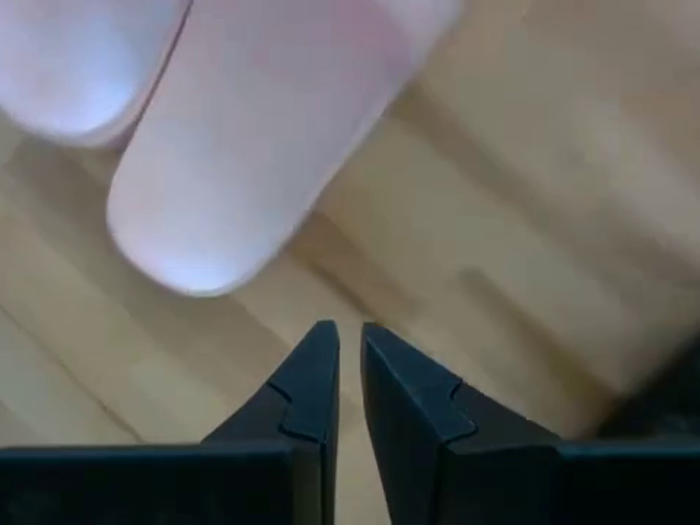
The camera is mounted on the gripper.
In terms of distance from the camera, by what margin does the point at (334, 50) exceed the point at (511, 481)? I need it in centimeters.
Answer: 15.1
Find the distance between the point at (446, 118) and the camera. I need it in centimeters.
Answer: 21.1
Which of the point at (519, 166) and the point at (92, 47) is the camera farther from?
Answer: point at (519, 166)
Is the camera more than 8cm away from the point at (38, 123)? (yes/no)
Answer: Yes.
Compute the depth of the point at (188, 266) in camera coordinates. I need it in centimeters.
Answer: 19.9
